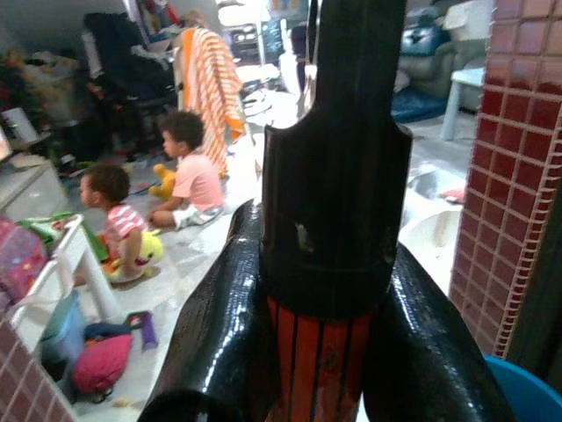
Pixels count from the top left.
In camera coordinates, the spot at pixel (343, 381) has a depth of 66 millimetres.
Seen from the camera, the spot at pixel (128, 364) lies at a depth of 1041 millimetres.
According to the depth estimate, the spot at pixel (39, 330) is 768 millimetres from the camera.
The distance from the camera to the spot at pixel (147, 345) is 1092 millimetres.
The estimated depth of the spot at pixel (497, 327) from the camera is 710 millimetres.
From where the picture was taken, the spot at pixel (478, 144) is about 660 millimetres away.
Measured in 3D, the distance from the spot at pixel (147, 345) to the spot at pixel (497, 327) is 939 millimetres.
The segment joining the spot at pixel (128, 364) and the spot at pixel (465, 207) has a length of 992 millimetres.
